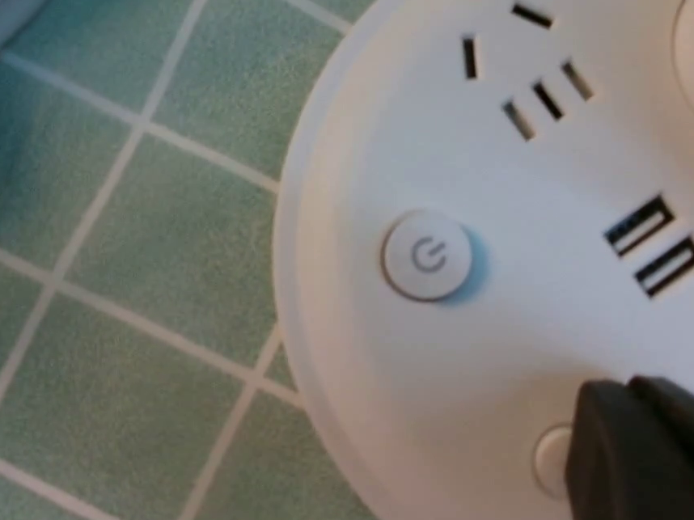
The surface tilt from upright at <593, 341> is 89°.
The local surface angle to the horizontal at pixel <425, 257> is 1°.
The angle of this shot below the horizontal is 87°.
